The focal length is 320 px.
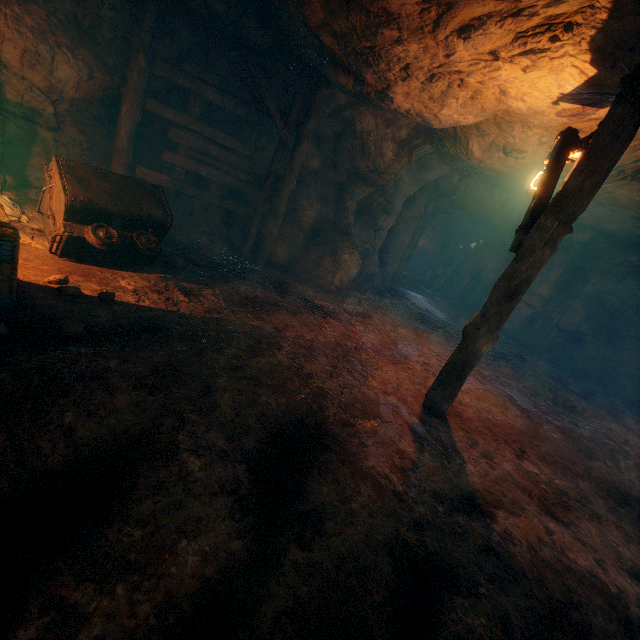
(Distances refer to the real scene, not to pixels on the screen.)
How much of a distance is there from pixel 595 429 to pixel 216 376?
8097 mm

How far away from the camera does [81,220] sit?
4.59m

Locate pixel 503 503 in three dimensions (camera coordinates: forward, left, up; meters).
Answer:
(3.60, -2.06, -2.06)

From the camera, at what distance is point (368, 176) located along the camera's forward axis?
946 centimetres

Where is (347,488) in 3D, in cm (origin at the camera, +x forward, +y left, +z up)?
(294, -25, -155)

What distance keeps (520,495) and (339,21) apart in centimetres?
656

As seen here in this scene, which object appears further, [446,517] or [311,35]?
[311,35]

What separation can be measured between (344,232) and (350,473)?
28.9ft

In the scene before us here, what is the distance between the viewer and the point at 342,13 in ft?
13.7

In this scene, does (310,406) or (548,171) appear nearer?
(310,406)

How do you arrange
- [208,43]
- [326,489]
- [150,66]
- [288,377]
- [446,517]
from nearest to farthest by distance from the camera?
[326,489] → [446,517] → [288,377] → [150,66] → [208,43]

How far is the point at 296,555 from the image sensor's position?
7.22 ft

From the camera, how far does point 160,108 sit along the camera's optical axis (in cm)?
669

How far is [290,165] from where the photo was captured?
7.64m

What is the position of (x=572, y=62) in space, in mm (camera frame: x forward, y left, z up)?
(4023, -3175, 3238)

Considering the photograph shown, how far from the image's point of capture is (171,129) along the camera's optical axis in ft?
22.7

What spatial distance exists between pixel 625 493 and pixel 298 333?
5.71 m

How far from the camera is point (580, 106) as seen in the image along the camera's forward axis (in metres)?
5.18

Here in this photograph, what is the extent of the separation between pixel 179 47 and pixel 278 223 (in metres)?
4.20

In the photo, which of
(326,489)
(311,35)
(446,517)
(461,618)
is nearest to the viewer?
(461,618)

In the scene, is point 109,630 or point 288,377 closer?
point 109,630

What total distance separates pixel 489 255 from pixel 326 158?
13902 mm

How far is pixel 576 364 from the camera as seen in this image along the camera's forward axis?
13391mm
